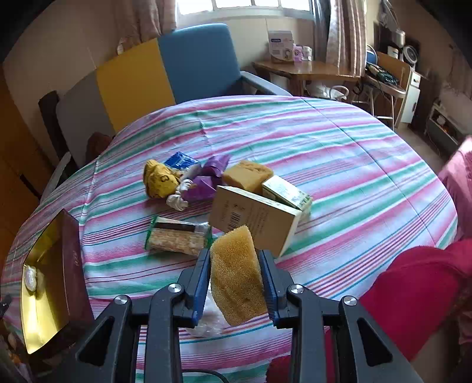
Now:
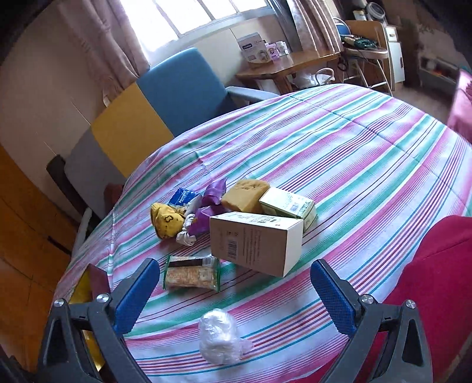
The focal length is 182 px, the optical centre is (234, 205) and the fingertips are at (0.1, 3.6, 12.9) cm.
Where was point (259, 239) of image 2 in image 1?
[265, 217]
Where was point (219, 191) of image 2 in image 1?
[222, 165]
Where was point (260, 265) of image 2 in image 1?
[259, 243]
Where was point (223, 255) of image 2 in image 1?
[222, 226]
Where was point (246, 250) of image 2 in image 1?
[249, 225]
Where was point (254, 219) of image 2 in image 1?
[260, 199]
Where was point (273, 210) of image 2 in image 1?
[273, 196]
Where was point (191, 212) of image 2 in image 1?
[187, 178]
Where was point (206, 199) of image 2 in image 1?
[207, 169]
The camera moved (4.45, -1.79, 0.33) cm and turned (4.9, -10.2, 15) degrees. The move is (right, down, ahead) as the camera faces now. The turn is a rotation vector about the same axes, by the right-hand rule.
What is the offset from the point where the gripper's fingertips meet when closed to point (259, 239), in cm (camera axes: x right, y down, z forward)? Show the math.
Match in image 1: (265, 217)
Lens distortion: small
With the camera's turn undone = (265, 217) rotated by (-4.9, 10.2, -15) degrees = (304, 220)
Parallax in x = 304 - 259 = 45 px
Pixels from centre = 304 - 234 = 70 px
Depth = (focal length * move right - pixels from centre * move ahead) / parallax = (182 * 4.45 - 70 * 0.33) / 45 = (809.9 - 23.1) / 45 = 786.8 / 45 = 17.5 cm
Right of the camera = (x - centre x) * depth / focal length = (259 - 234) * 17.5 / 182 = 2.4 cm
Down from the camera = (y - centre y) * depth / focal length = (239 - 205) * 17.5 / 182 = 3.3 cm
From the fingertips = (right, down, depth) - fingertips = (2.4, 3.3, 17.5) - (0.1, 3.6, 12.9) = (2.3, -0.3, 4.6) cm
If I closed now, would that point be between the fingertips? no
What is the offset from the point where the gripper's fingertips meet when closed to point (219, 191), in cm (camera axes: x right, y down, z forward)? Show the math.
Match in image 1: (222, 165)
Lens distortion: small
With the camera's turn undone = (222, 165) rotated by (-4.9, 10.2, -15) degrees = (246, 181)
Parallax in x = 246 - 219 = 27 px
Pixels from centre = 246 - 234 = 12 px
Depth = (focal length * move right - pixels from centre * move ahead) / parallax = (182 * 4.45 - 12 * 0.33) / 27 = (809.9 - 3.96) / 27 = 805.94 / 27 = 29.8 cm
Right of the camera = (x - centre x) * depth / focal length = (219 - 234) * 29.8 / 182 = -2.5 cm
Down from the camera = (y - centre y) * depth / focal length = (191 - 205) * 29.8 / 182 = -2.3 cm
From the fingertips = (right, down, depth) - fingertips = (-2.5, -2.3, 29.8) - (0.1, 3.6, 12.9) = (-2.6, -5.9, 16.9) cm
If I closed now, would that point be between the fingertips? no
